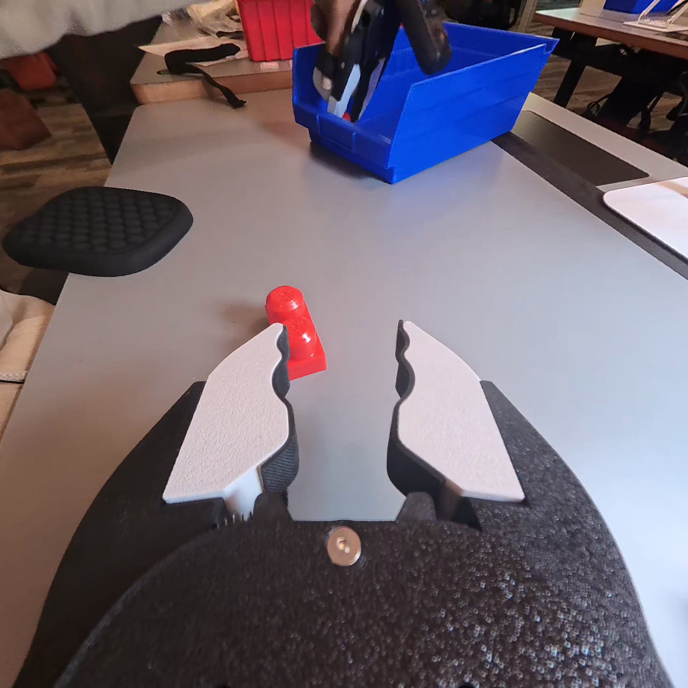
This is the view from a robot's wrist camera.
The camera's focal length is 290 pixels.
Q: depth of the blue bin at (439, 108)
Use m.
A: ~0.316 m
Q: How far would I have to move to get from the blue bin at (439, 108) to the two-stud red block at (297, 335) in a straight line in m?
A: ~0.313 m
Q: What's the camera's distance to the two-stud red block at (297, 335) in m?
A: ~0.189 m
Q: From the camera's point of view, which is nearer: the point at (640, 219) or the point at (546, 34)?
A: the point at (640, 219)
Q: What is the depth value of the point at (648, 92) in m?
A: ~1.489 m
